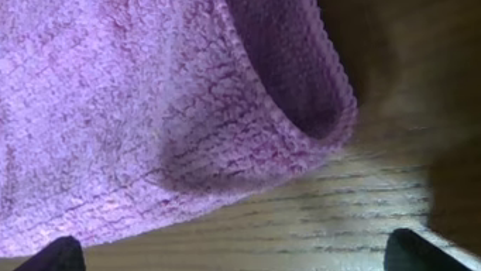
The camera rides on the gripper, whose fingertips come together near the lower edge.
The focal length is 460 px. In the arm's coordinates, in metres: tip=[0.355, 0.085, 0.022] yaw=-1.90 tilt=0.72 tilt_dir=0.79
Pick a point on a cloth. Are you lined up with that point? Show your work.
Cloth: at (103, 37)
Going straight down, the gripper lands at: (306, 217)
Gap right in the image ≈ -0.073 m
Gap up in the image ≈ 0.047 m
Image right, in the arm's axes = (cos(yaw), sin(yaw)) = (cos(-1.90), sin(-1.90)) = (-0.323, -0.946)
Image up, in the arm's axes = (-sin(yaw), cos(yaw)) = (0.946, -0.323)
Move = gap right × image right + gap up × image up = -0.073 × (-0.323, -0.946) + 0.047 × (0.946, -0.323) = (0.068, 0.054) m
Target = tip + move = (0.355, 0.085) + (0.068, 0.054) = (0.423, 0.139) m
Distance to move = √(0.068² + 0.054²) = 0.087 m
Lined up (within 0.02 m)? 0.087 ≥ 0.02, so no
